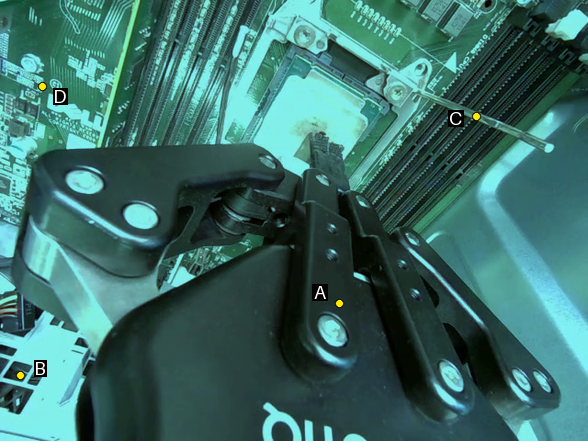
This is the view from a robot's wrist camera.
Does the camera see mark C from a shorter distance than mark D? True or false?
true
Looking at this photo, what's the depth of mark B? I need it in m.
0.224
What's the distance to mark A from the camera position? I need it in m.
0.076
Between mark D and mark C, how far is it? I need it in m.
0.186
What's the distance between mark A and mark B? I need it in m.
0.245
